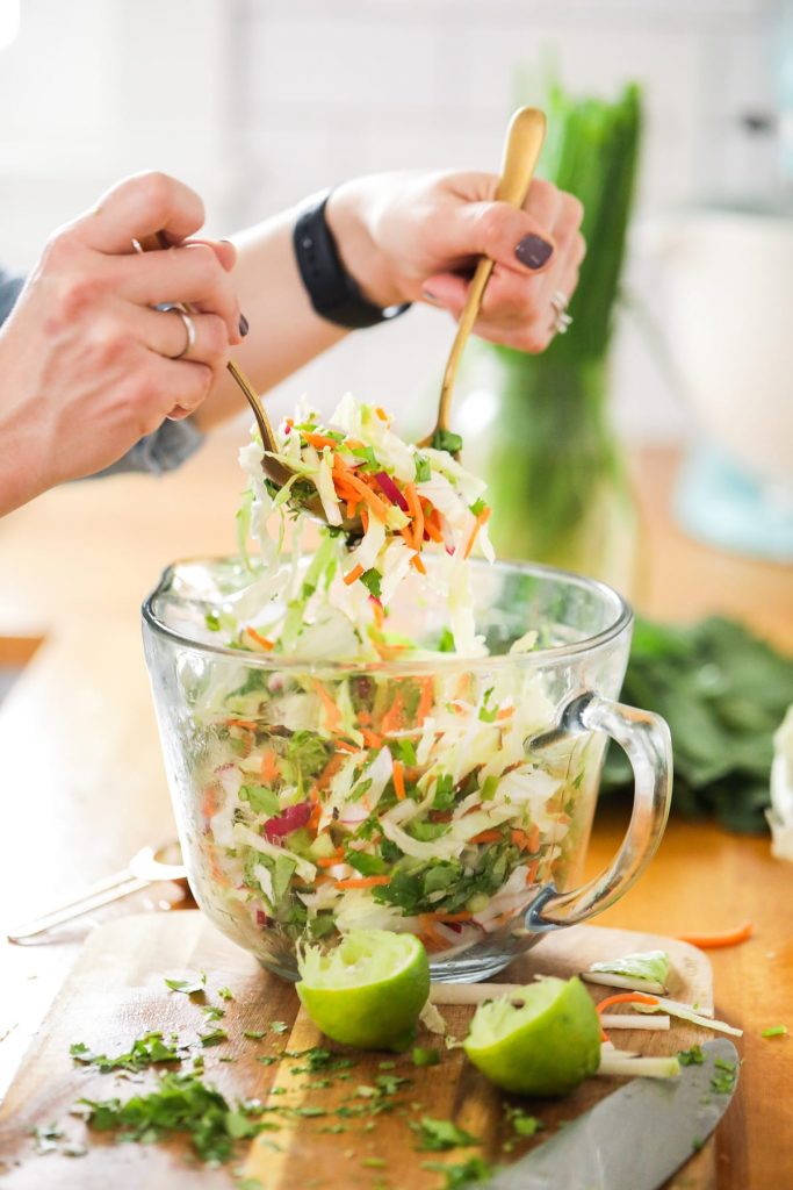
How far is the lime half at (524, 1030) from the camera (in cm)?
86.8
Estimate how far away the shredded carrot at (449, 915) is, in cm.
92.8
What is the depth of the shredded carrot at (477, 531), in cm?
101.4
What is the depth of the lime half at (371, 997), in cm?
89.2
